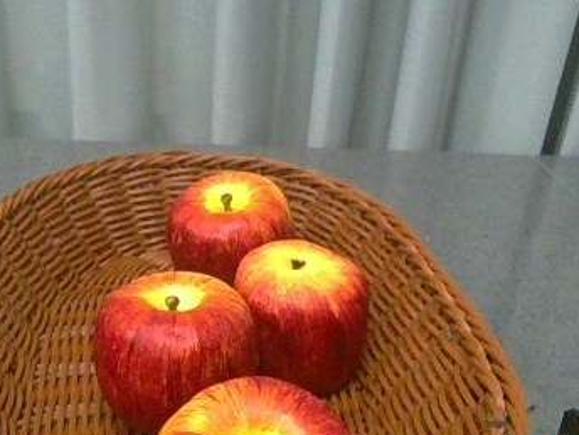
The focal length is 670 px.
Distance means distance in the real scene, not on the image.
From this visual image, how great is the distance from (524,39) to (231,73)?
28.1 centimetres

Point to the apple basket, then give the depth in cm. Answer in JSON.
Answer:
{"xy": [458, 354], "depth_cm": 28.1}

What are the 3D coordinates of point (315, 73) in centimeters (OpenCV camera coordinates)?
(2.3, -14.1, 68.8)

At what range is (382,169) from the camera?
0.66 m

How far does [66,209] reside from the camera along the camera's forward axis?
40.6 cm

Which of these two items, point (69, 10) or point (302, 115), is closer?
point (69, 10)

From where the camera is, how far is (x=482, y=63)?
2.369 feet

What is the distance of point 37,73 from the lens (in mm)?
675

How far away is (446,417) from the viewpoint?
0.27 m

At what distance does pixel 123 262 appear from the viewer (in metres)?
0.43

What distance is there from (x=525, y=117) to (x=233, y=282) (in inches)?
18.73

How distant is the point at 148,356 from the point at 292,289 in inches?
3.05

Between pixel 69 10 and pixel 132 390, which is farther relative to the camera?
pixel 69 10

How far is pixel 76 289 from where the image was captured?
0.39 metres

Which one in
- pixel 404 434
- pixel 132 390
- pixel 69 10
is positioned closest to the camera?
pixel 132 390

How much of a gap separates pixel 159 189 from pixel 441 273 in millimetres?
199

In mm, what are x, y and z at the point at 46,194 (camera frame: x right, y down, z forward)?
(-147, -14, 395)

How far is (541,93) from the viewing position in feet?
2.32
